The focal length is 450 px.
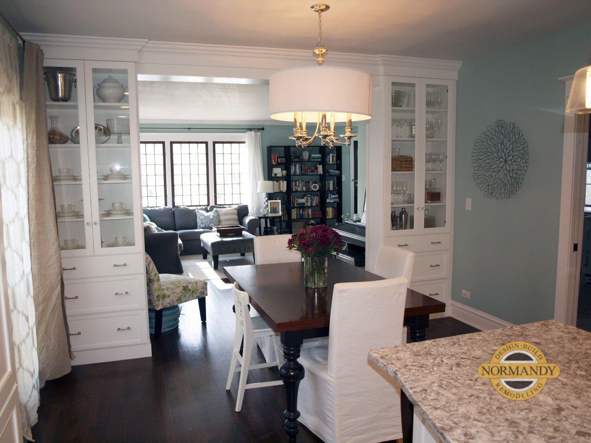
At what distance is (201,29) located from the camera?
3.21 meters

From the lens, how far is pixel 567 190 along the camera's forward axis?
3.33 m

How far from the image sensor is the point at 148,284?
12.7ft

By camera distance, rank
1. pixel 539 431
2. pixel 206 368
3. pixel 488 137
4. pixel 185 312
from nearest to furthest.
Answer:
pixel 539 431 → pixel 206 368 → pixel 488 137 → pixel 185 312

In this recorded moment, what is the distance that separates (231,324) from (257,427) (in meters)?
1.88

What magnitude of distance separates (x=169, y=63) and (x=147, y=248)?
2427 mm

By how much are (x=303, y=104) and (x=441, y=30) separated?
1701mm

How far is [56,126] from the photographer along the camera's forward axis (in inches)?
137

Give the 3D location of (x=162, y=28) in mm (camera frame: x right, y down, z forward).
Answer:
(-943, -1368, 3172)

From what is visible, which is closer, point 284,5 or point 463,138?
point 284,5

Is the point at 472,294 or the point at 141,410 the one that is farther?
the point at 472,294

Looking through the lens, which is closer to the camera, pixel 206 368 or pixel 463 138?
pixel 206 368

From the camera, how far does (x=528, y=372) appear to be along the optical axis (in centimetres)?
141

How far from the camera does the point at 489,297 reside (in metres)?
4.12

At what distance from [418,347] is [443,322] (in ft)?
9.88

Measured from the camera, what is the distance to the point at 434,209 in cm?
452

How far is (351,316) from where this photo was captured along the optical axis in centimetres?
214

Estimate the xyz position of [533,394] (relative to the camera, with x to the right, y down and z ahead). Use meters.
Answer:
(0.68, 0.49, 1.27)

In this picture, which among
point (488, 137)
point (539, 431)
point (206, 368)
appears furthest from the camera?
point (488, 137)

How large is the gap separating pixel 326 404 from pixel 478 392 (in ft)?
3.81

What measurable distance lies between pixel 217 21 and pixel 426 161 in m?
2.40

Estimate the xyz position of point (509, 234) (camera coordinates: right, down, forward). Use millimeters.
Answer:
(1852, 112, 3877)

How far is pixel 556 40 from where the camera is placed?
11.1ft
